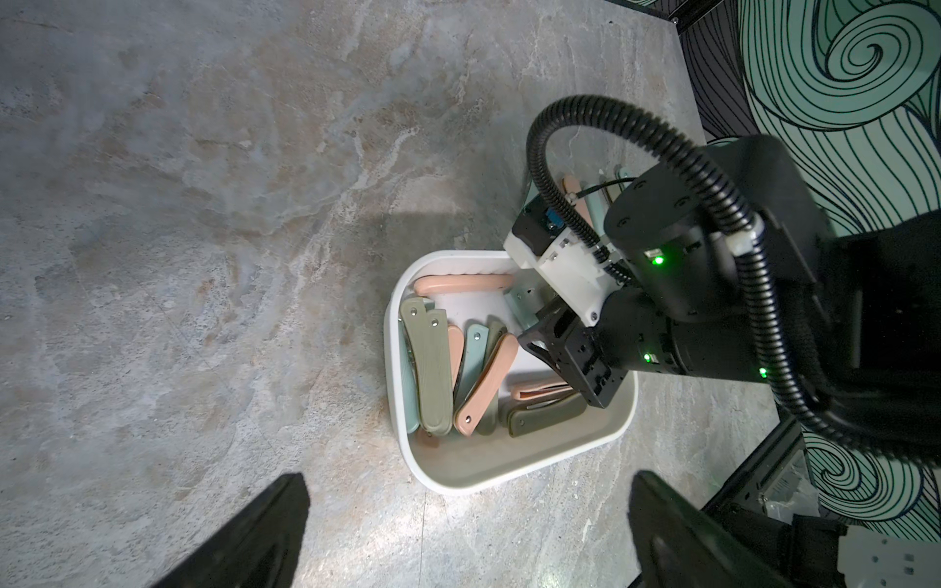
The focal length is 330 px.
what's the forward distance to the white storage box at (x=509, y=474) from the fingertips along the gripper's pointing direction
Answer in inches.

4.1

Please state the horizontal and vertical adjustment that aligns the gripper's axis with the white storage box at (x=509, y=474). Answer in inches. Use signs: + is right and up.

[1.4, -5.3]

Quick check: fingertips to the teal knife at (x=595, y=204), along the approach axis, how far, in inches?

14.3

